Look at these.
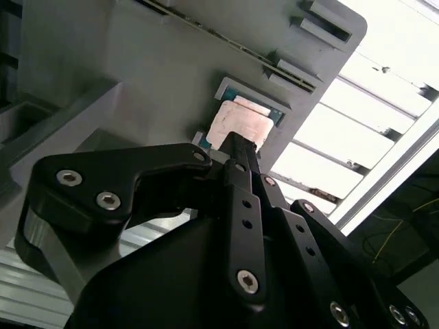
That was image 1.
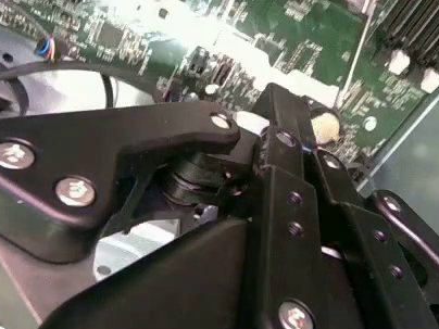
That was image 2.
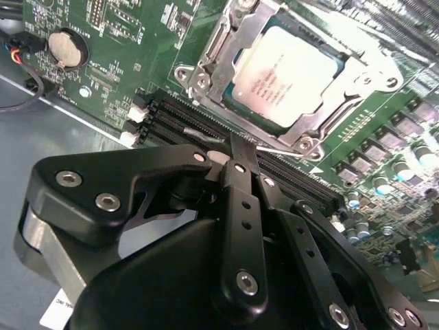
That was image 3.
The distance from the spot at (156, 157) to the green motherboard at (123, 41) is 3.6 in.
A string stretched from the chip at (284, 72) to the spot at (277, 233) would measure 3.2 in.
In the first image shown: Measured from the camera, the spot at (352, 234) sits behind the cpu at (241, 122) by 46.8 in.
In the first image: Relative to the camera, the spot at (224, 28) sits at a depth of 7.3 in.
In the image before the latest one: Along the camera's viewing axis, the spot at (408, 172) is 9.4 in out.
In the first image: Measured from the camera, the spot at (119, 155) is 3.6 in away.
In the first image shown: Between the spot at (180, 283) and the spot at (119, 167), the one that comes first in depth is the spot at (180, 283).
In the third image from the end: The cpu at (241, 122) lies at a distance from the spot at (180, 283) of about 6.1 in.
